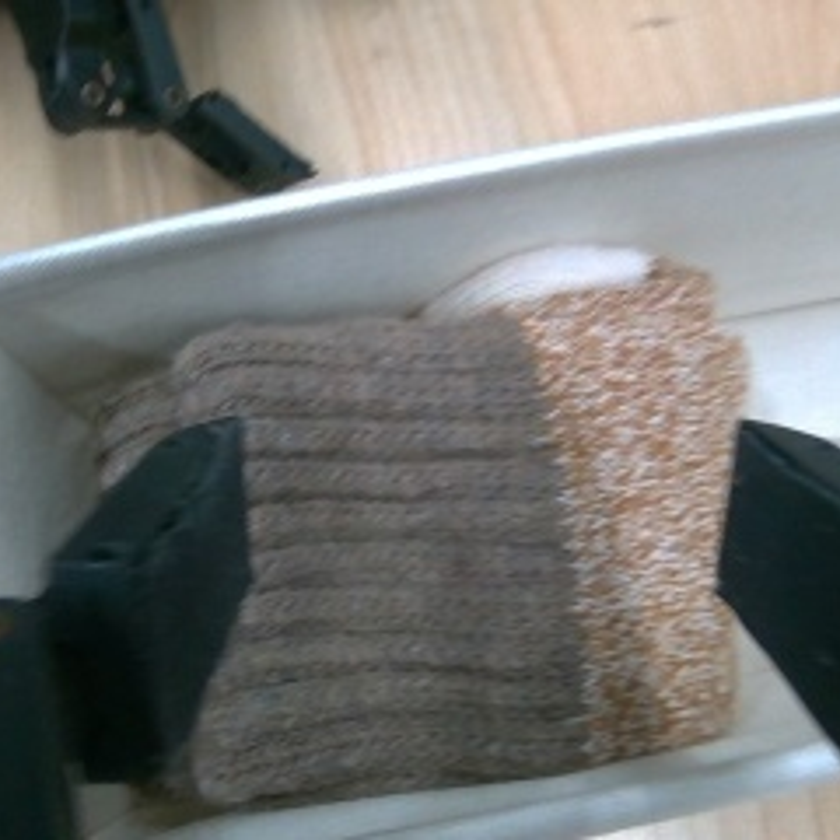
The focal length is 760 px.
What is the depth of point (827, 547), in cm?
7.6
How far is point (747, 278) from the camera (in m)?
0.199
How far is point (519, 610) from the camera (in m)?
0.135
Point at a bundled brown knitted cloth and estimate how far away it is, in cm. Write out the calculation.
Location: (477, 638)
Edges: (412, 323), (468, 781)
Size in pixels = sqrt((468 - 412)**2 + (781 - 323)**2) = 461 px
Actual size ~ 8.4 cm
Depth = focal length * actual size / size in pixels = 760 * 8.4 / 461 = 13.8 cm
